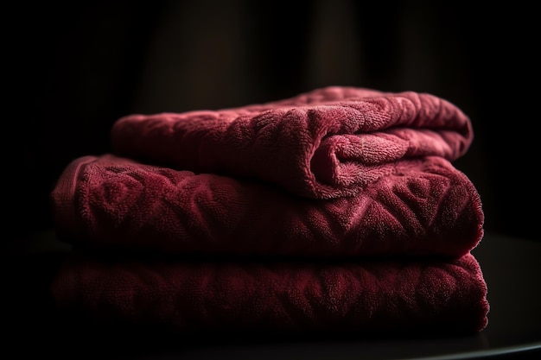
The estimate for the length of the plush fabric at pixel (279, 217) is 34 cm.
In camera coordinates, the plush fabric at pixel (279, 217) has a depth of 57 cm.
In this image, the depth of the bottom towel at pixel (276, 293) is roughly 57 cm.
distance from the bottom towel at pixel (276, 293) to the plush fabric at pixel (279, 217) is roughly 6 cm
